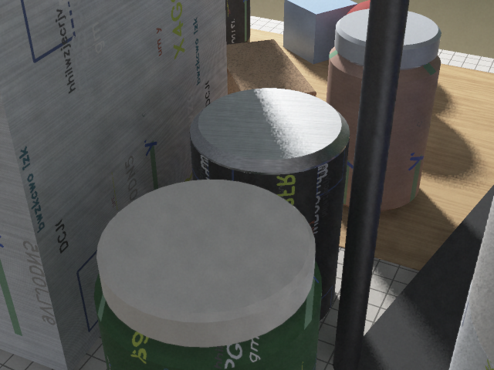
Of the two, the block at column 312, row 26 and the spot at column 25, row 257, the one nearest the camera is the spot at column 25, row 257.
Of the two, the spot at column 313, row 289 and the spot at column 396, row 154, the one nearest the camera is the spot at column 313, row 289.
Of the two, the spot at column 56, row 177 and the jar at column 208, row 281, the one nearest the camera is the jar at column 208, row 281.
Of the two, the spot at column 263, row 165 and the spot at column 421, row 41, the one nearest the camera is the spot at column 263, row 165.
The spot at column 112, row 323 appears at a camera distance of 225mm.
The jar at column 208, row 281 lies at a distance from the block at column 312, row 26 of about 424mm.
